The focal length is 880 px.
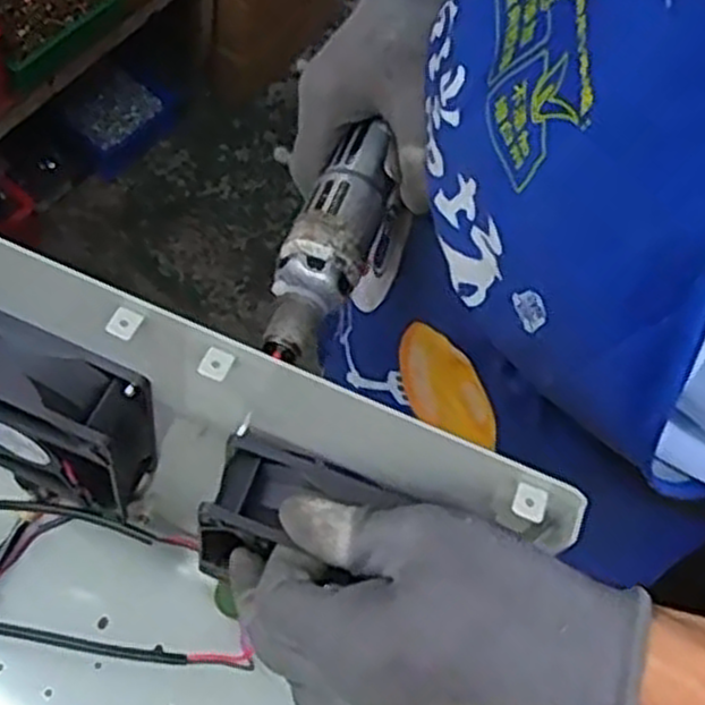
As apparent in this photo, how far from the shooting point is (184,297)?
154.4 cm

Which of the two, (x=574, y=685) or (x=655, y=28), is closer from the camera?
(x=655, y=28)

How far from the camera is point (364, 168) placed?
45.9 centimetres

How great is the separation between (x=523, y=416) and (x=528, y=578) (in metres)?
0.130

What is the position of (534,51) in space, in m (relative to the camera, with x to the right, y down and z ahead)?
(0.061, -0.102, 0.300)

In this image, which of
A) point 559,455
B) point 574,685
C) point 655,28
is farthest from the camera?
point 559,455

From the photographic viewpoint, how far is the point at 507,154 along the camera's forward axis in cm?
31.5

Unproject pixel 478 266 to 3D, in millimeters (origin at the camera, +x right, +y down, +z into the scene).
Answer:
(51, -36, 365)

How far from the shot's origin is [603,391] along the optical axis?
0.313 m

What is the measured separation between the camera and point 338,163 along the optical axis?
1.514 ft

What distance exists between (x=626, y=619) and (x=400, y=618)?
0.076 meters

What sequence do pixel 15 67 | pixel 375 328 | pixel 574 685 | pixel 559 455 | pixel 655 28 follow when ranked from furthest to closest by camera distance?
1. pixel 15 67
2. pixel 375 328
3. pixel 559 455
4. pixel 574 685
5. pixel 655 28

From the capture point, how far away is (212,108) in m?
1.688

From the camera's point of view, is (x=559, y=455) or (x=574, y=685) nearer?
(x=574, y=685)

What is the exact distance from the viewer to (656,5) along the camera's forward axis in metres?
0.223

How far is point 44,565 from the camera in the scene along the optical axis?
567mm

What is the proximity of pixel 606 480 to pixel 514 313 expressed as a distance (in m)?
0.130

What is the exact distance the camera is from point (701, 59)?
0.215 meters

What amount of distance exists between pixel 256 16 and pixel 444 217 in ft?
4.622

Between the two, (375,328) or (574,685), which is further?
(375,328)

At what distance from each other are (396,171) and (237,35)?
4.325ft

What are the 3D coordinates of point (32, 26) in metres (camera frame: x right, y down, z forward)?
(-0.469, -0.478, 1.222)

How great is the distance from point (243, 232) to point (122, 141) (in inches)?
11.25
